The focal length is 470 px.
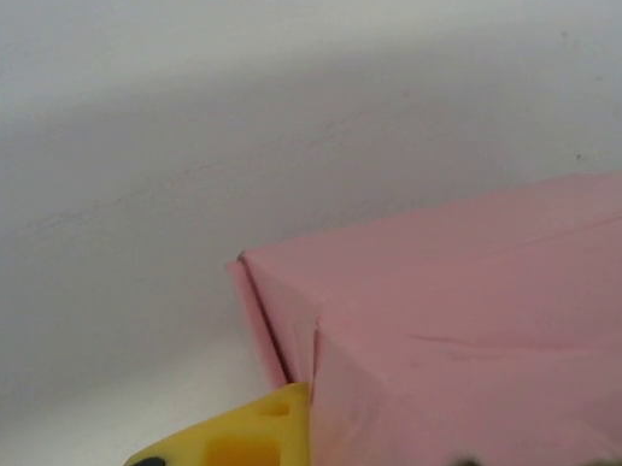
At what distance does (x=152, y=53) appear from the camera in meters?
0.196

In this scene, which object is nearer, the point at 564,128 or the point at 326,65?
the point at 326,65

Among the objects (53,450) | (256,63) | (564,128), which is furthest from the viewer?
(564,128)

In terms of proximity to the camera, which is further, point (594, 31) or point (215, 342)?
point (594, 31)

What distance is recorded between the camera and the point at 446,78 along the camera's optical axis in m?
0.227

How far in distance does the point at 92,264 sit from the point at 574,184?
0.712 feet

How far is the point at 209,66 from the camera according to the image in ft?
0.656

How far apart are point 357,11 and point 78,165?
14.4cm

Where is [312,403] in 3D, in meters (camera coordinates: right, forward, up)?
(0.000, 0.082, -0.030)

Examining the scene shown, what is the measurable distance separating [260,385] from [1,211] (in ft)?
0.362

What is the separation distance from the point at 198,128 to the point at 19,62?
71 millimetres

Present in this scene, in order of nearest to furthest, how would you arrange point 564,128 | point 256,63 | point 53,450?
point 53,450, point 256,63, point 564,128

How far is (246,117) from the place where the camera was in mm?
198

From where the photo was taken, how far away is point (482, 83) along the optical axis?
0.232 metres

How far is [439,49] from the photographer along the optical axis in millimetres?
231

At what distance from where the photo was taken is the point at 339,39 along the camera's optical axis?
0.718ft

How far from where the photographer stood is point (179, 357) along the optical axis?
0.547 ft

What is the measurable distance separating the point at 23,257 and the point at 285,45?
0.136 m

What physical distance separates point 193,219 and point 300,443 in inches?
4.95

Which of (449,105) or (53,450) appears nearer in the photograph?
(53,450)

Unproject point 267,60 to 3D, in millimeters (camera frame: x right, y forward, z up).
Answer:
(-19, 207, 75)

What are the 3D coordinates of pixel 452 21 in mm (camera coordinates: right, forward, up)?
(72, 238, 107)

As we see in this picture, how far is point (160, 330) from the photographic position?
0.168 meters
